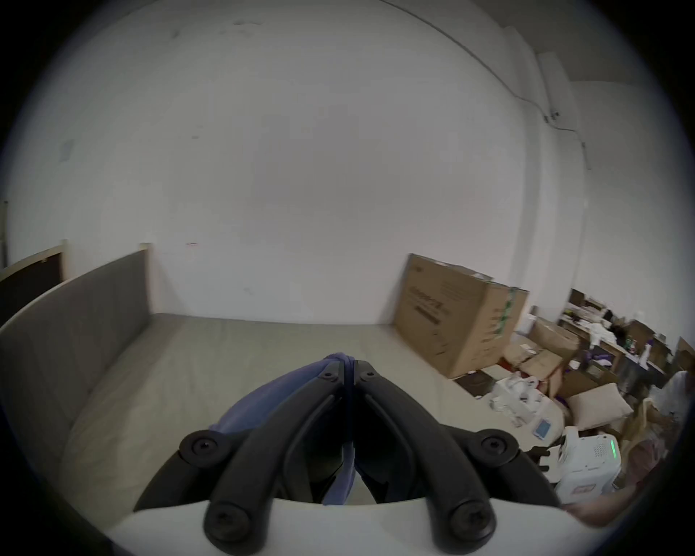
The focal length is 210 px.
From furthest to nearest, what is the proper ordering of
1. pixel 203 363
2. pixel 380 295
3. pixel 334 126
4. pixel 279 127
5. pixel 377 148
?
pixel 380 295
pixel 377 148
pixel 334 126
pixel 279 127
pixel 203 363

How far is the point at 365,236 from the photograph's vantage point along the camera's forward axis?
1144 millimetres

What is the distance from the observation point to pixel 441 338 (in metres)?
0.955

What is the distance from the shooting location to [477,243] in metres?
1.493

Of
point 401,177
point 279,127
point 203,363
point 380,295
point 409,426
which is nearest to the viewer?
point 409,426

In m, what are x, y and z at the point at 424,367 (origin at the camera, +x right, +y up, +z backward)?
(0.382, -0.444, -0.928)

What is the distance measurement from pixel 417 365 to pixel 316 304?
2.104 feet

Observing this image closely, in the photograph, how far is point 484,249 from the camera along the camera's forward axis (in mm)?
1551

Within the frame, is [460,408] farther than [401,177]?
No

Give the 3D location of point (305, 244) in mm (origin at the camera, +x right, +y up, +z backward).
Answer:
(-218, 180, -1042)

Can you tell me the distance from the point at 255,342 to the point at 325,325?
438 millimetres

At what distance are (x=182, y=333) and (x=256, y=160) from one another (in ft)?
2.947

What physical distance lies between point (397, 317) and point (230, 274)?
1.053 metres

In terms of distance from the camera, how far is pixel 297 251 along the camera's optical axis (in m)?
1.037

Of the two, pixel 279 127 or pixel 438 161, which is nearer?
pixel 279 127

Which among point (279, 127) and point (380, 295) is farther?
point (380, 295)

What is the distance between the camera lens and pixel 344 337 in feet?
3.598

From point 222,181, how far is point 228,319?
28.20 inches

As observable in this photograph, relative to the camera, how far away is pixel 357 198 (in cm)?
106.2

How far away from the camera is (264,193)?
896 mm

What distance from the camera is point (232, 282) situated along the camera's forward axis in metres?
0.962

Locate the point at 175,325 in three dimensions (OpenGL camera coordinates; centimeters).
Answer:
(-86.3, -23.2, -78.2)

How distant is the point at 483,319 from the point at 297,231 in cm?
98.9
